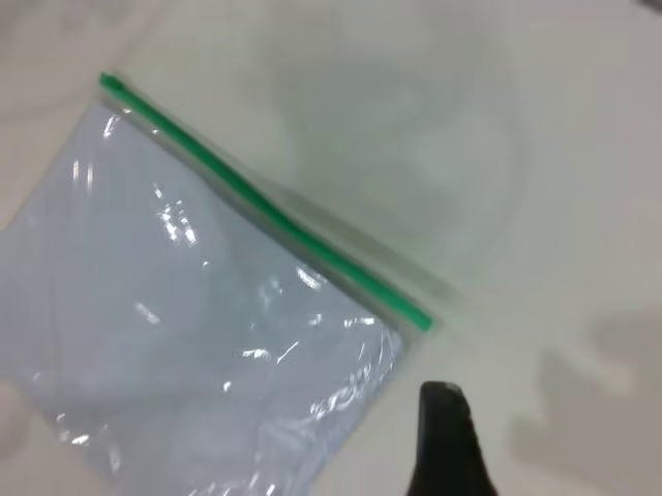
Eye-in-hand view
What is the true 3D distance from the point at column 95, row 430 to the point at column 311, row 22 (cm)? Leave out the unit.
33.5

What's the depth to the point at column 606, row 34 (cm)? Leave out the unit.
38.0

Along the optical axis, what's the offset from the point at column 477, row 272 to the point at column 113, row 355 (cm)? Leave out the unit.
8.0

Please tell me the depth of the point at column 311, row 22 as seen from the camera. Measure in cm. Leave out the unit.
44.6

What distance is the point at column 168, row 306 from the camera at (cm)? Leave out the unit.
45.8

